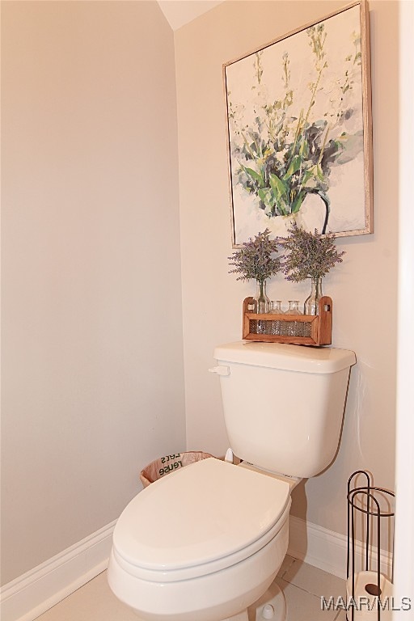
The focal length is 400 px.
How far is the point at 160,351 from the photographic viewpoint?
1.70m

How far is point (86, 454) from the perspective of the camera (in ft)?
4.64

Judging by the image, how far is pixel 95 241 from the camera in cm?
144

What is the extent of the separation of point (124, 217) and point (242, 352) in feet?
2.33

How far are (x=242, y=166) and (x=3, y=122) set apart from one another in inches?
32.0

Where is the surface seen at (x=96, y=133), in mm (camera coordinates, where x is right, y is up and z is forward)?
(-401, 644, 1438)

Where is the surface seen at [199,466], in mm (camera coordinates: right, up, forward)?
(-24, -481, 1217)

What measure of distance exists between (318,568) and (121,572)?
2.88 ft

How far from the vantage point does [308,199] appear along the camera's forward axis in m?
1.36

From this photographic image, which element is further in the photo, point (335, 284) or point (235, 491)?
point (335, 284)

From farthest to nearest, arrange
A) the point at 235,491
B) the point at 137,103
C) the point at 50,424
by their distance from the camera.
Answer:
the point at 137,103 > the point at 50,424 > the point at 235,491

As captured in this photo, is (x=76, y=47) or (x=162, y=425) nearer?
(x=76, y=47)

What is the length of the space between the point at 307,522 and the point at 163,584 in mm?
813

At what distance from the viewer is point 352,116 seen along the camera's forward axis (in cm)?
125

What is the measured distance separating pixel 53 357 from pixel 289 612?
43.5 inches

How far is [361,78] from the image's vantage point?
122 cm

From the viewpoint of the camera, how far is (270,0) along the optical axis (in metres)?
1.44

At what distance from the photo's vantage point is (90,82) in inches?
55.7

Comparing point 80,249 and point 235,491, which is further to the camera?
point 80,249

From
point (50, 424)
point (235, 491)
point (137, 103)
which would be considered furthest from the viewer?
point (137, 103)

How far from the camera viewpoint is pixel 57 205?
1.31 metres

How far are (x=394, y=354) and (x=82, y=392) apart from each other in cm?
105

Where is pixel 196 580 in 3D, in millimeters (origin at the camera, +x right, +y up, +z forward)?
(-21, -565, 831)
